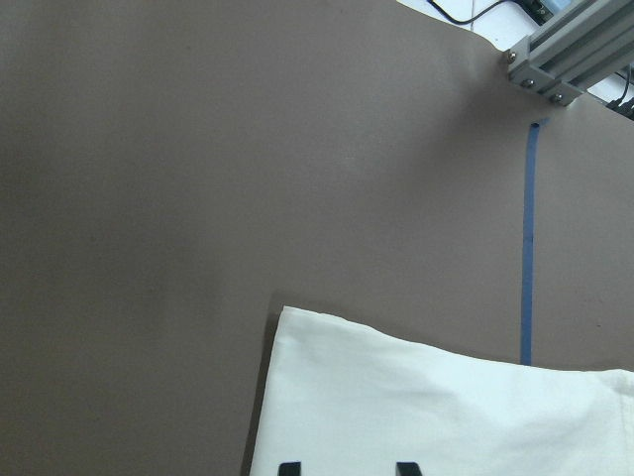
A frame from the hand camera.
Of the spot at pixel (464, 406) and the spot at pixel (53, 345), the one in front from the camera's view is the spot at pixel (53, 345).
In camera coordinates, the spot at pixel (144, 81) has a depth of 27.4cm.
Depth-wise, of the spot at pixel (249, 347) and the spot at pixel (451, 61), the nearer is the spot at pixel (249, 347).
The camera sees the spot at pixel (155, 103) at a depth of 27.3cm.
